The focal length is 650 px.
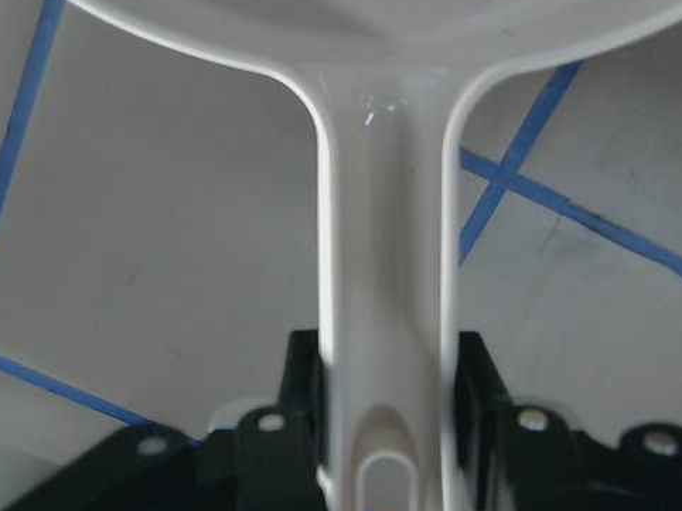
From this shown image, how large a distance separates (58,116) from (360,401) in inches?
10.32

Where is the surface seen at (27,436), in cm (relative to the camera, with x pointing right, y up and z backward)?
(-19.1, -11.0, -40.2)

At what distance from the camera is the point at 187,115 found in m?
0.33

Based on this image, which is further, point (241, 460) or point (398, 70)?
point (398, 70)

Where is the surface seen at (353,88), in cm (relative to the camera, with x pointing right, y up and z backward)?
(0.3, 3.6, -14.0)

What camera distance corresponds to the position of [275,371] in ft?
1.24

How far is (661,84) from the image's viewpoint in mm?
319

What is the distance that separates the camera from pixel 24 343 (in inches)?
14.96

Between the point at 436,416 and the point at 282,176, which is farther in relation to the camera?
the point at 282,176

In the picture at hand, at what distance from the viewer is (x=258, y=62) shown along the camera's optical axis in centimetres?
13.9

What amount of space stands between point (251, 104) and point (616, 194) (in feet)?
0.63

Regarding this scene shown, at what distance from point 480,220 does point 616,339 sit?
0.10 meters

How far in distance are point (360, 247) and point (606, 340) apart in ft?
0.88

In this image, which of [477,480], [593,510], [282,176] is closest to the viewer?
[593,510]

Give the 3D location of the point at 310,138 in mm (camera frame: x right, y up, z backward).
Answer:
(-15, 60, -330)

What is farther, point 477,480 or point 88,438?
point 88,438

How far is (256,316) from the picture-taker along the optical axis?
14.38 inches

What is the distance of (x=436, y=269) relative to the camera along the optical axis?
141mm

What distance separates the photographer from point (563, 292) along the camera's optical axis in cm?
35.6

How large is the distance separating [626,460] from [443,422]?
4.4 cm

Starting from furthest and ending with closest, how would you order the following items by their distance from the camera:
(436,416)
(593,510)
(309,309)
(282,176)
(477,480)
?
(309,309) → (282,176) → (436,416) → (477,480) → (593,510)

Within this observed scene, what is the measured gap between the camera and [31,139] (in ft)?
1.11
